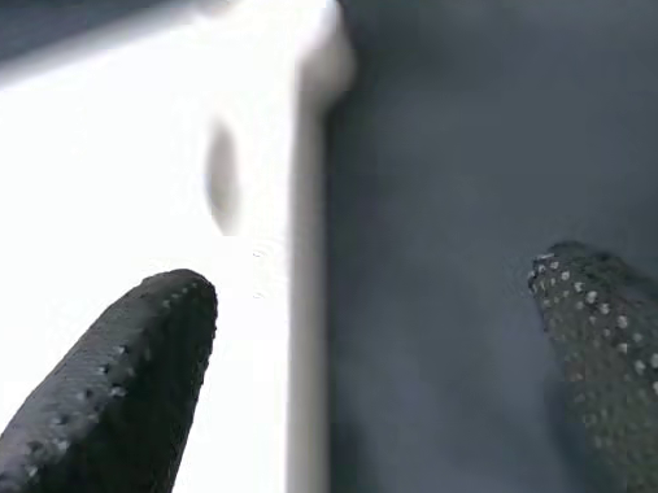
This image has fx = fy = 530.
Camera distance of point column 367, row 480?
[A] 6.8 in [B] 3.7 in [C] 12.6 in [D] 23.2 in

A

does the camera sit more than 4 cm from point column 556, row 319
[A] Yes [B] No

A

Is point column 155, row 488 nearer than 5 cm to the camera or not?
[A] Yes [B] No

B

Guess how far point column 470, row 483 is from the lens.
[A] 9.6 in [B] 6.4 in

B

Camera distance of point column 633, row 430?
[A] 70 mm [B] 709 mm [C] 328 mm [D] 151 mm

A

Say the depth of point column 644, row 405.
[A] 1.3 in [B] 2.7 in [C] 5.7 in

B

